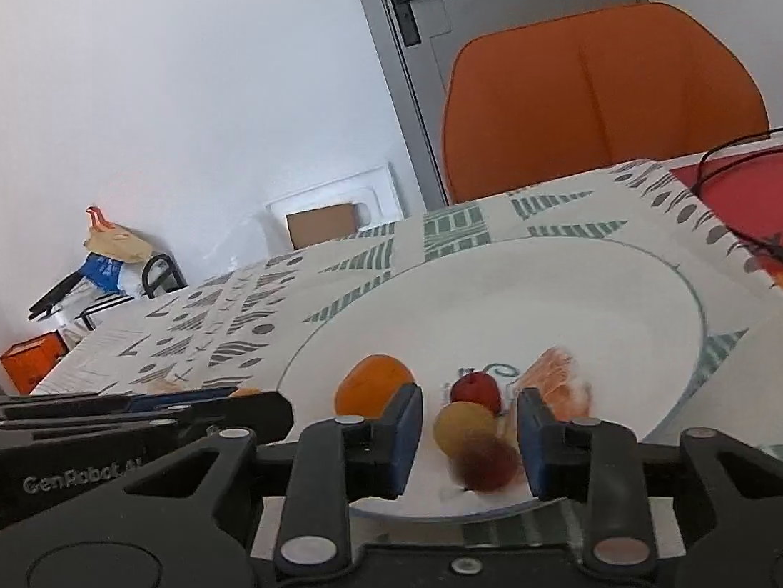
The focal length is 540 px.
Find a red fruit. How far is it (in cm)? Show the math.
Pixel: (477, 386)
Endpoints: (455, 382), (501, 397)
Apparent size = sqrt((501 - 455)**2 + (397 - 382)**2) = 48 px
True size ~ 2.2 cm
Depth = focal length * true size / apparent size = 540 * 2.2 / 48 = 24.8 cm
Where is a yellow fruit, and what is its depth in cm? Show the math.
Pixel: (461, 421)
Endpoints: (435, 440), (489, 410)
Apparent size = sqrt((489 - 435)**2 + (440 - 410)**2) = 62 px
True size ~ 2.6 cm
Depth = focal length * true size / apparent size = 540 * 2.6 / 62 = 22.6 cm
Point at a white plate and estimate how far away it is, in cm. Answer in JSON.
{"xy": [493, 305], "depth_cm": 31.1}
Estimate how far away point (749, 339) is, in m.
0.23
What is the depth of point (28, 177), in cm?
164.2
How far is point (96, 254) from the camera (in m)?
1.64
